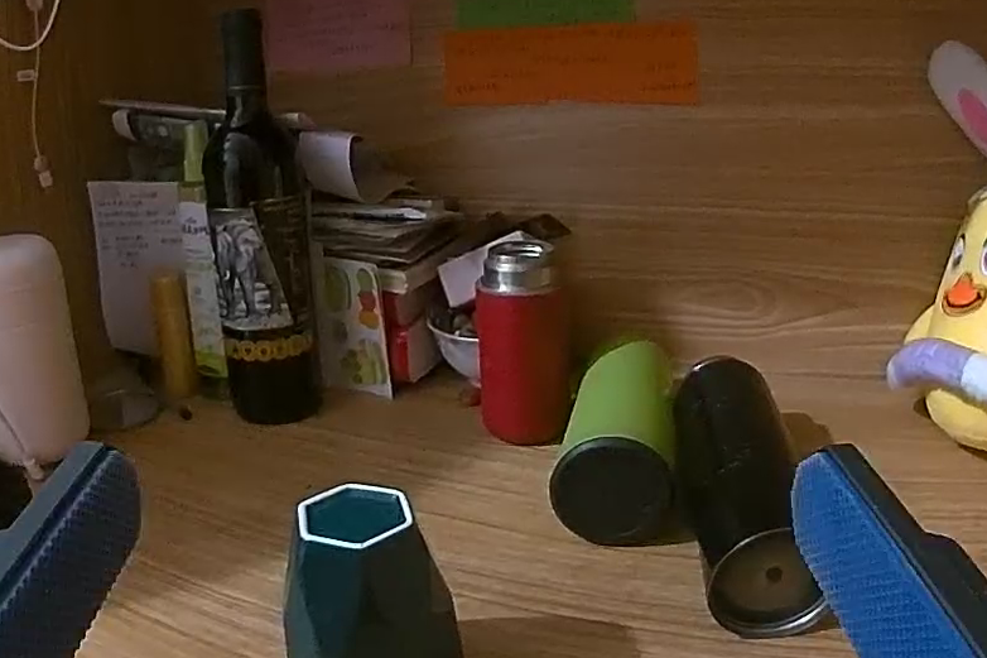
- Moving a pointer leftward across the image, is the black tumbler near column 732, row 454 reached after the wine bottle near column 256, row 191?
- no
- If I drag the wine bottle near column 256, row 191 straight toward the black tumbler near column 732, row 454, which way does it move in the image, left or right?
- right
